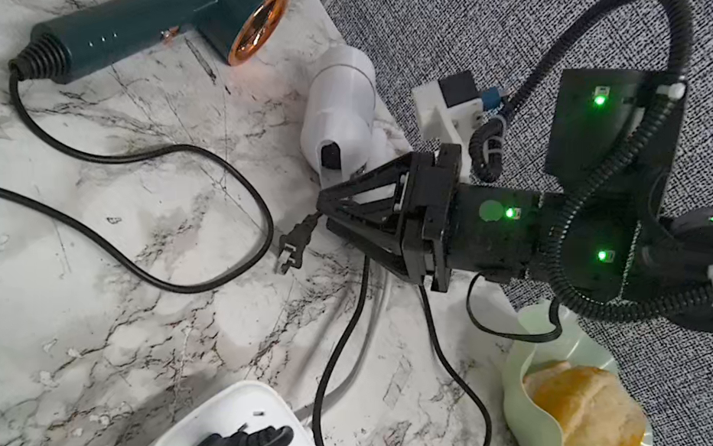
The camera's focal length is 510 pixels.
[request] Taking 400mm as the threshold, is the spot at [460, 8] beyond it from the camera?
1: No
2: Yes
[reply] 2
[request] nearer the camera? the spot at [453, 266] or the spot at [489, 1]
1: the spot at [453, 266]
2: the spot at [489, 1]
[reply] 1
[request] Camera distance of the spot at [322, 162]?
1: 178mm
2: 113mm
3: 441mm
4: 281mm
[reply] 3
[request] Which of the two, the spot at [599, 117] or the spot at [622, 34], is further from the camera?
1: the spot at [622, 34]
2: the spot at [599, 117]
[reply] 1
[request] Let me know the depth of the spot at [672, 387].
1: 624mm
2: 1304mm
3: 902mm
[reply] 1
